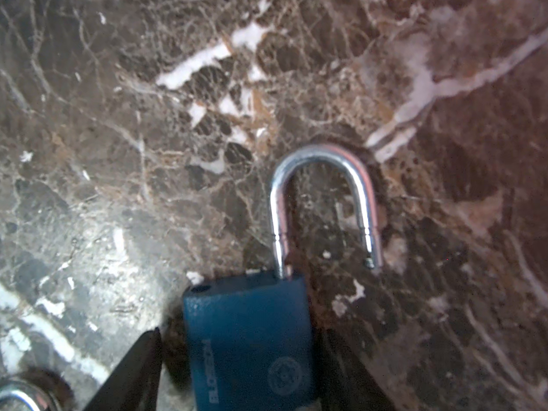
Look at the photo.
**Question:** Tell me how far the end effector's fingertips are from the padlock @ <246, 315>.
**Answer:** 1.7 cm

